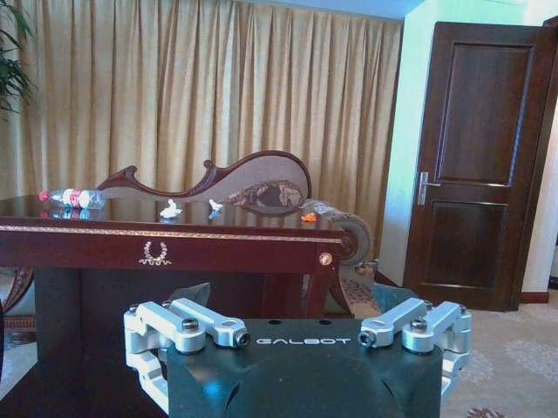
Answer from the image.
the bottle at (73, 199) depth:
1.14 m.
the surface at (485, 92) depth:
2.35 m.
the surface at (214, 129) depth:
3.11 m.
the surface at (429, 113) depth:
2.40 m.
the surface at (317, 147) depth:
3.26 m.
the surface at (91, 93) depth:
2.90 m.
